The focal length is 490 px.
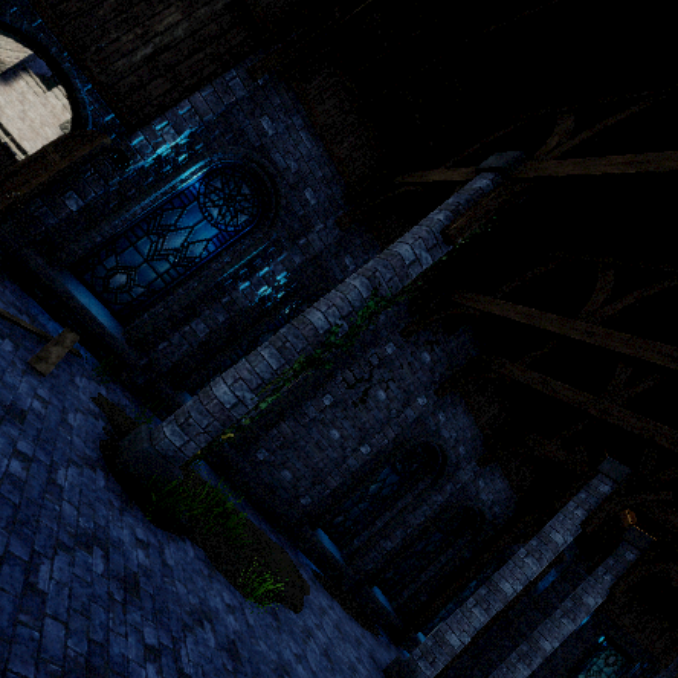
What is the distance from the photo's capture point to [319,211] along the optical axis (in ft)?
33.9

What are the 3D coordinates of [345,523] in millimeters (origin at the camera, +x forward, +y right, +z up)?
(13065, 228, -5128)

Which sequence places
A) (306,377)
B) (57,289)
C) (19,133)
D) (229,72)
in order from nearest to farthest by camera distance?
(57,289), (229,72), (306,377), (19,133)

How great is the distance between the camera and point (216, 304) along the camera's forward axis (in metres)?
9.90

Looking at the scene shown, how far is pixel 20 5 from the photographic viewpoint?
8.03 meters

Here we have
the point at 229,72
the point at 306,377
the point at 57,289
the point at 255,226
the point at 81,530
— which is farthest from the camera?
the point at 306,377

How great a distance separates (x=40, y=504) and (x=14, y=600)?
1.20 metres

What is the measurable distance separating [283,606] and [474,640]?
11.2m

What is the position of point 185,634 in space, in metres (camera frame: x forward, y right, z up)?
(4.50, -1.45, -2.83)

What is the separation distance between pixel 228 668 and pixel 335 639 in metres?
4.91

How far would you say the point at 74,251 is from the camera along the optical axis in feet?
28.3

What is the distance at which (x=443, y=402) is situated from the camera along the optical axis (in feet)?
42.2

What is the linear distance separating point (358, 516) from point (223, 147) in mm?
9573

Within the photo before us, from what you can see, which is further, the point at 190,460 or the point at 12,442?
the point at 190,460

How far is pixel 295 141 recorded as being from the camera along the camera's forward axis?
9843 millimetres

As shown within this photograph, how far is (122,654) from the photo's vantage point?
3.55 metres

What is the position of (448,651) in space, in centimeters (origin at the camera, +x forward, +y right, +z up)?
(979, 238, -678)

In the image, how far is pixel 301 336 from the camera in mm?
6669

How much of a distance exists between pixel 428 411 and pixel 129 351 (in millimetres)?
7324

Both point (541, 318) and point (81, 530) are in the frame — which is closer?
point (81, 530)

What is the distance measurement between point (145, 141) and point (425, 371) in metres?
7.69

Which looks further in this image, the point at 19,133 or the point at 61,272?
the point at 19,133

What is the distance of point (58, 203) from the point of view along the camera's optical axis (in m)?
8.58
